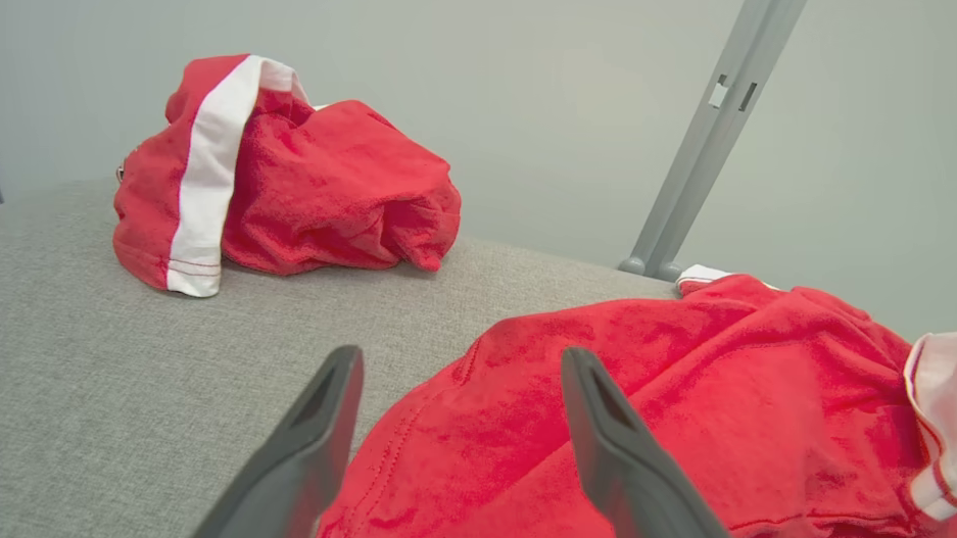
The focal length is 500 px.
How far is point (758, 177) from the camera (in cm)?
68.0
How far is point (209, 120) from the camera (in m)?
0.251
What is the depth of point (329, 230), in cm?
28.3
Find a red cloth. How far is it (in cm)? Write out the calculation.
Location: (289, 186)
Edges: (120, 186), (430, 152)
Apparent size = √((430 - 120)² + (186 - 152)²) = 312 px
Real size ≈ 17.7 cm
Distance = focal length · real size / apparent size = 500 · 17.7 / 312 = 28.4 cm
